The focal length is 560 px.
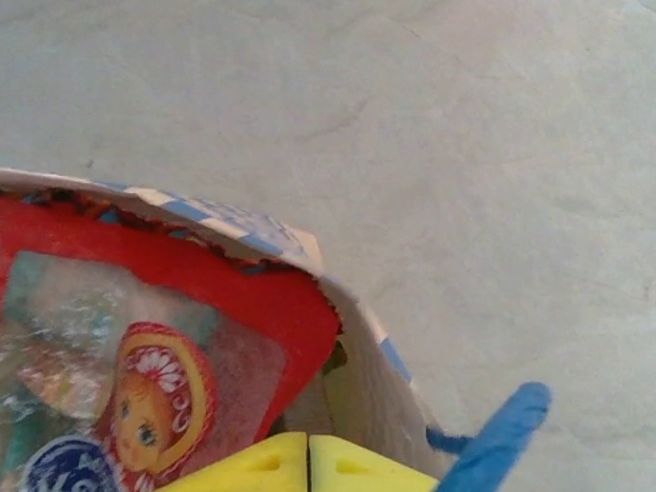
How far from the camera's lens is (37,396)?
17.0cm

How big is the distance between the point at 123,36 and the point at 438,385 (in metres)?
0.392

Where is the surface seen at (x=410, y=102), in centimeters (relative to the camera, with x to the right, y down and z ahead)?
(6.2, -10.9, 43.1)

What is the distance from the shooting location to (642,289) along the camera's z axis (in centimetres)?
37.6

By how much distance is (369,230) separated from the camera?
0.413 meters

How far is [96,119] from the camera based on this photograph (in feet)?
1.550

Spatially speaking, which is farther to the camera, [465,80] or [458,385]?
[465,80]

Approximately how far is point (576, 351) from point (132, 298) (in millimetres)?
306

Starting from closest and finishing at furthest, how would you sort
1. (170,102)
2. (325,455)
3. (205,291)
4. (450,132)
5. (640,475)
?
(325,455)
(205,291)
(640,475)
(450,132)
(170,102)

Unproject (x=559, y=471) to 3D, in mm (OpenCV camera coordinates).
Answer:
(146, 142, 358)

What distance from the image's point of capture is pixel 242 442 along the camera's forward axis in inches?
6.32

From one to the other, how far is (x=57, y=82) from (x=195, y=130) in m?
0.146

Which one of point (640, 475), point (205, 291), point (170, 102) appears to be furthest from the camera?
point (170, 102)

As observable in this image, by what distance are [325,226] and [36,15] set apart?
13.71 inches

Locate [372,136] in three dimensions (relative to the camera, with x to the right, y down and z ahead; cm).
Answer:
(3.3, -8.3, 42.9)

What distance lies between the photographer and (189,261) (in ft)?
0.562

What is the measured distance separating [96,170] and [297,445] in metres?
0.432

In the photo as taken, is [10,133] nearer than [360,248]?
No

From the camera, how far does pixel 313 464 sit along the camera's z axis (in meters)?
0.078

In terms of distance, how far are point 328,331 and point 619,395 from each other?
10.92 inches

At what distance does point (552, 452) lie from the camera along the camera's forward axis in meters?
0.361

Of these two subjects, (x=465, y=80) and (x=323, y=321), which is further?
(x=465, y=80)

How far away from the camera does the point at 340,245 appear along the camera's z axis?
414 mm
